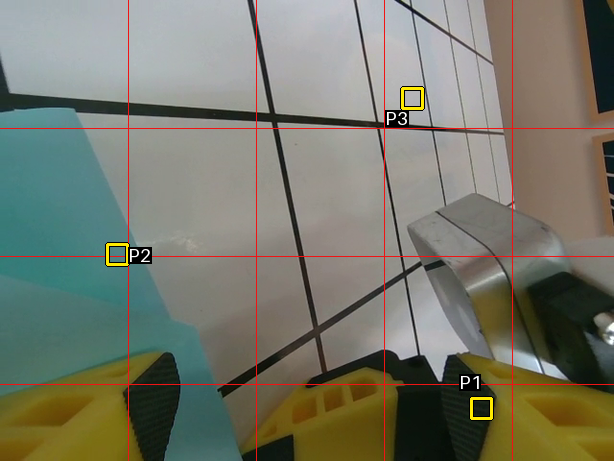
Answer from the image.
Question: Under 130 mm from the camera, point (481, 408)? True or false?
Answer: True

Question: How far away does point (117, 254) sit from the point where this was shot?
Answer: 110 mm

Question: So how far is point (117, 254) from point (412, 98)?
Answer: 257 mm

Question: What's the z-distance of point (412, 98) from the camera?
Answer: 296 mm

